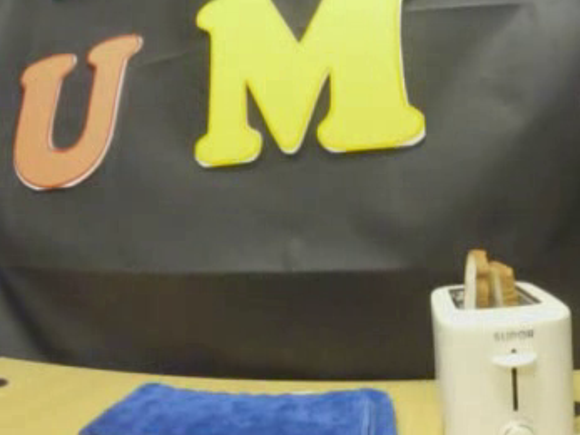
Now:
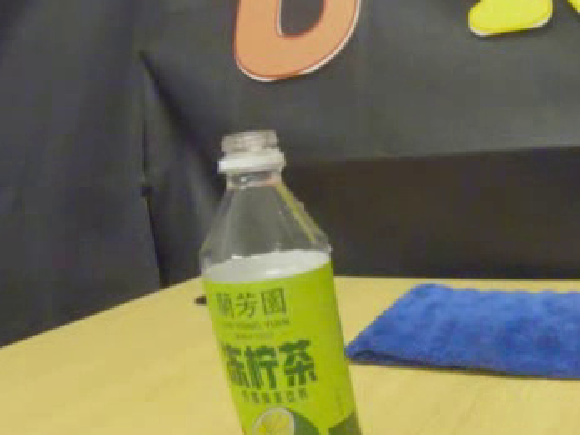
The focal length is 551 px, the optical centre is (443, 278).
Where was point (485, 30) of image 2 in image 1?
[207, 162]
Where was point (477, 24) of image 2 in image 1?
[201, 155]
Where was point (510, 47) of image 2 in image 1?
[227, 178]
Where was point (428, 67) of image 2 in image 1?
[162, 191]
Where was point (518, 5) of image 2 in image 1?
[235, 140]
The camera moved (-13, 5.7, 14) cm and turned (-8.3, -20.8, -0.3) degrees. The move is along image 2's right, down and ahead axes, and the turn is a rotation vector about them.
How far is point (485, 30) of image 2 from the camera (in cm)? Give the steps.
In image 1: (207, 162)
Lens distortion: too large to triangulate
Depth by eye ~ 69.0 cm
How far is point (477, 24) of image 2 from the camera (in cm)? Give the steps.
In image 1: (201, 155)
Lens distortion: too large to triangulate
Depth by eye ~ 69.3 cm
